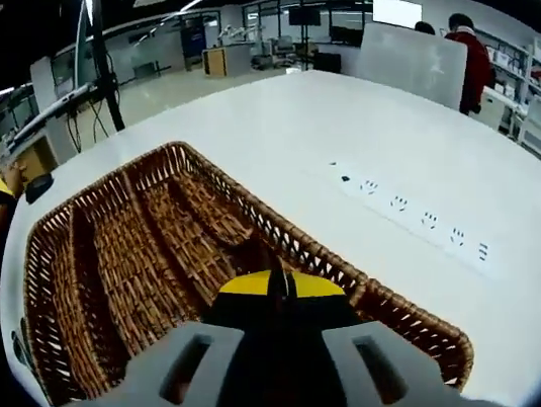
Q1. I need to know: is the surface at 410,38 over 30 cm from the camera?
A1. yes

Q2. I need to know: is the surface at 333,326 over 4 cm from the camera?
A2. yes

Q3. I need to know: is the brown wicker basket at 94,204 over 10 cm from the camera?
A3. yes

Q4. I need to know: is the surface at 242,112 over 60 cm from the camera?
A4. no

